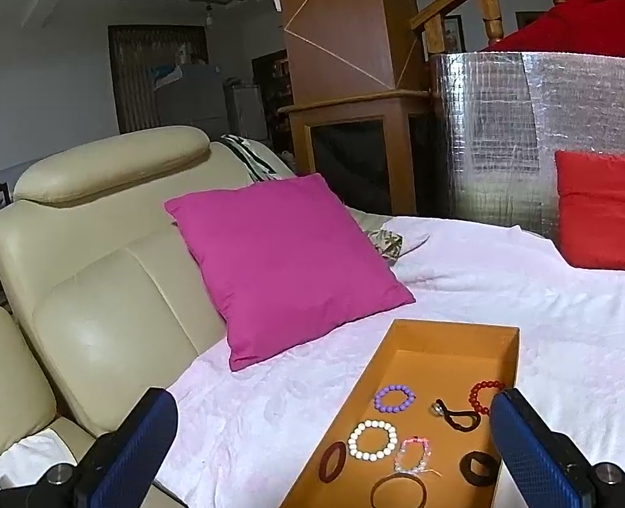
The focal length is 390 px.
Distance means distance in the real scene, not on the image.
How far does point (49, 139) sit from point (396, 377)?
4154 millimetres

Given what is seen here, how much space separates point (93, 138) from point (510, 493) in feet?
14.787

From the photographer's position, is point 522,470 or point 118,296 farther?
point 118,296

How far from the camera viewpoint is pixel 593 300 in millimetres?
642

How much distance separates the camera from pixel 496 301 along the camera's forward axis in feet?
2.399

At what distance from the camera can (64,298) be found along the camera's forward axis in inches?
24.09

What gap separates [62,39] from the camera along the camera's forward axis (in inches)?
121.59

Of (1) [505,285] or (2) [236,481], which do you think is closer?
(2) [236,481]

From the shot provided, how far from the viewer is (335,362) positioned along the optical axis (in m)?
0.629

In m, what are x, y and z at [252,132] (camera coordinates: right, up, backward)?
(-0.776, 1.557, -4.791)

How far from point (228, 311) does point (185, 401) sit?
175 mm

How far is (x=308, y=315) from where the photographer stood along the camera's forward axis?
68.5cm

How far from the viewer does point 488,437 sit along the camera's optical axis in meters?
0.398

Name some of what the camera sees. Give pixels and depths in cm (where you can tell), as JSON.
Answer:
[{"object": "gold bangle", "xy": [398, 496]}, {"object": "red cushion", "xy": [618, 212], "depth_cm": 84.6}, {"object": "silver foil panel", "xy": [579, 114], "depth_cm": 94.4}, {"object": "orange tray", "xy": [446, 333], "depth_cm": 56.0}, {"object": "magenta cushion", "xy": [286, 263], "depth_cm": 71.5}, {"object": "white blanket", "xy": [616, 353], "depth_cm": 47.1}]

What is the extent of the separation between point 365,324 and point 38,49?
14.207ft

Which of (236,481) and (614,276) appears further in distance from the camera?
(614,276)

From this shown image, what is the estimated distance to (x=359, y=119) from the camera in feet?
3.823

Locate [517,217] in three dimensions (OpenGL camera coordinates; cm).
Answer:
(69.6, 13.3, -119.7)
